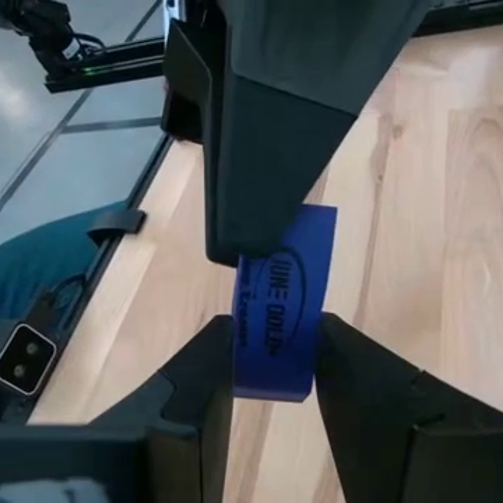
- the blue eraser at (277,302)_width: 2 cm
- estimated depth of the blue eraser at (277,302): 10 cm
- length estimate for the blue eraser at (277,302): 4 cm
